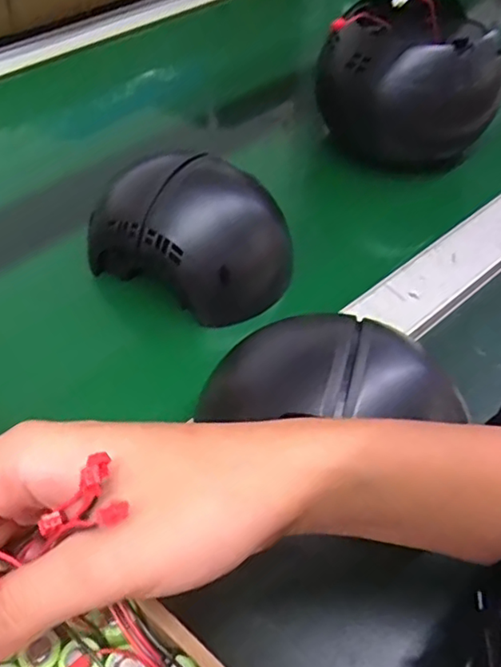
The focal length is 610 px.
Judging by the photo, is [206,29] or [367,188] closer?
[367,188]

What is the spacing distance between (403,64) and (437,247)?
0.122 meters

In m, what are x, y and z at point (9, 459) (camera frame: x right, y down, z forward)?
(-0.067, 0.035, 0.166)

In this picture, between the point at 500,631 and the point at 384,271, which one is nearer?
the point at 500,631

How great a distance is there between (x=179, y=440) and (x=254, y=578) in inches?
4.73

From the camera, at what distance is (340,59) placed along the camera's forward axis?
43.4cm

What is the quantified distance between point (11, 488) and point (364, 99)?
372 millimetres

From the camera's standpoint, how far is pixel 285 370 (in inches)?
11.02

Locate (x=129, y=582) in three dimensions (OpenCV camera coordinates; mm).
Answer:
(-30, 62, 149)

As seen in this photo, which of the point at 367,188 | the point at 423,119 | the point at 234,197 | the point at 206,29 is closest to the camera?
the point at 234,197

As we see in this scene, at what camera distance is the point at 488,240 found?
41.8 centimetres

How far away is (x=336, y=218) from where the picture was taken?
518mm

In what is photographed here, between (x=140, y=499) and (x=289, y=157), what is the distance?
404 millimetres

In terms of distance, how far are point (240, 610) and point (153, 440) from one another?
0.125m

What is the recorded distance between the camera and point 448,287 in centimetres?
38.7

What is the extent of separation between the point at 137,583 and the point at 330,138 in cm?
40.0

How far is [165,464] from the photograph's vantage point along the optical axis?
16.5cm

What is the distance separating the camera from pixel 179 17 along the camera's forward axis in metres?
0.723

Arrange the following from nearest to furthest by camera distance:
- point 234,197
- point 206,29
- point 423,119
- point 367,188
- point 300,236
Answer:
1. point 234,197
2. point 423,119
3. point 367,188
4. point 300,236
5. point 206,29

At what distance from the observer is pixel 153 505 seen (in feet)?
0.514

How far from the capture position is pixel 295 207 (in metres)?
0.531

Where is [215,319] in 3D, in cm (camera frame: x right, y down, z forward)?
(-2.1, -0.8, 35.8)

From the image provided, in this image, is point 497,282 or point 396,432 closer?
point 396,432
